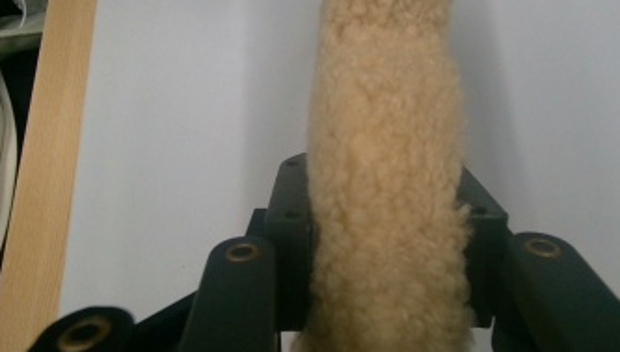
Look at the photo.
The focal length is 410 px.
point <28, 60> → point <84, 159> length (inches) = 6.7
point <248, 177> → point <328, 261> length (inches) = 5.4
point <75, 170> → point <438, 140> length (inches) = 8.3
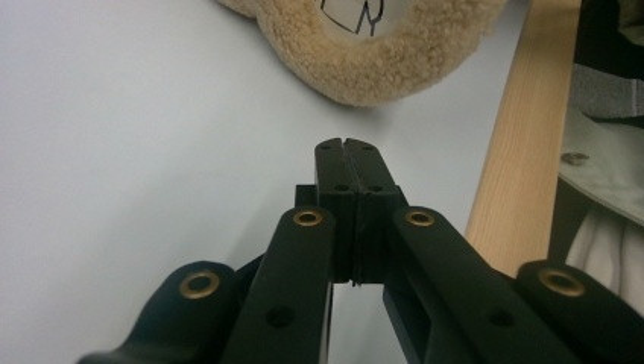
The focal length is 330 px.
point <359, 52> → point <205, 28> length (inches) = 4.0
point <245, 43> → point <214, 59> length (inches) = 0.9
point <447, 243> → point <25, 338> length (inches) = 5.5
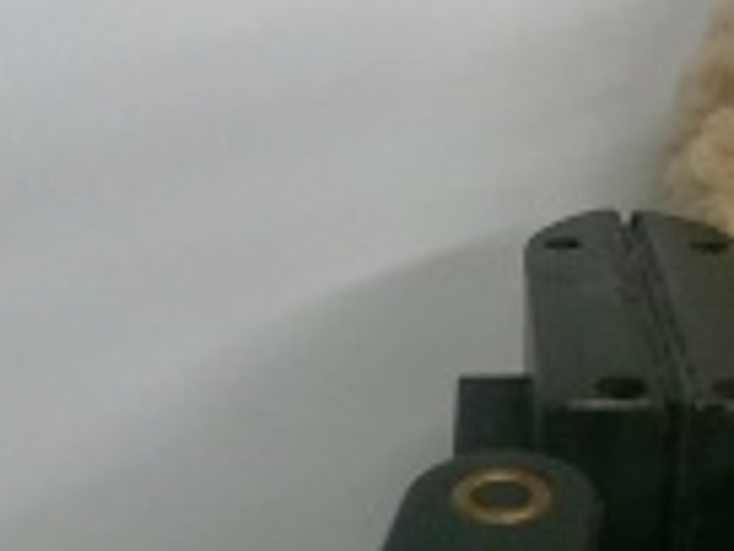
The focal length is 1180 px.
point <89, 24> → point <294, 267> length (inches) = 1.4
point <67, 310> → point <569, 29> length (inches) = 2.6
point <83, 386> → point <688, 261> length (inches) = 2.4
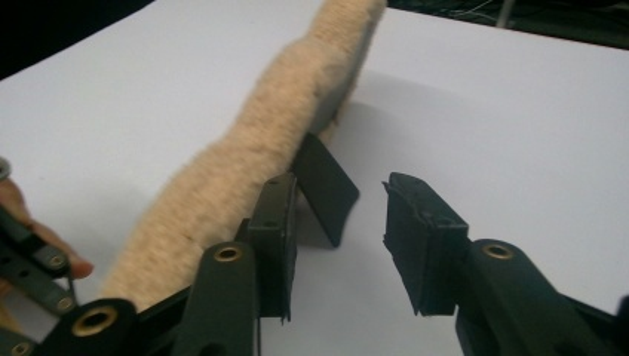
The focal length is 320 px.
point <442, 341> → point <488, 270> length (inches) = 5.9
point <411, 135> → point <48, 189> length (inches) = 13.1
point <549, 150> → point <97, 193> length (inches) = 15.3
